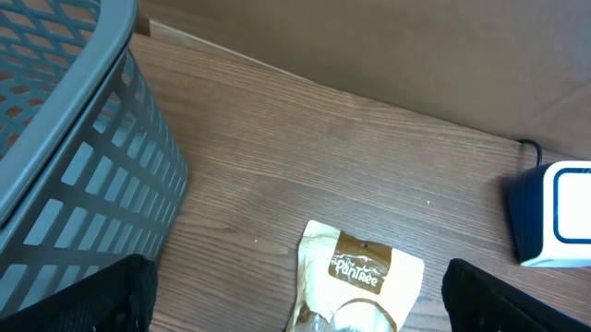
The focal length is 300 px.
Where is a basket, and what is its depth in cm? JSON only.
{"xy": [93, 165], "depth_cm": 18.6}
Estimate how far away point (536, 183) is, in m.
0.351
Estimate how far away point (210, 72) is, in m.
0.488
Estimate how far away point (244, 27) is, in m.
0.475
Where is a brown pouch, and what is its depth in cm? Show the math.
Location: (360, 277)
Endpoints: (297, 275), (418, 293)
Span in pixels = √((418 − 297)² + (293 − 275)²) = 122 px
Physical span ≈ 14.8 cm
Depth = focal length × physical span ÷ span in pixels = 300 × 14.8 ÷ 122 = 36.4 cm
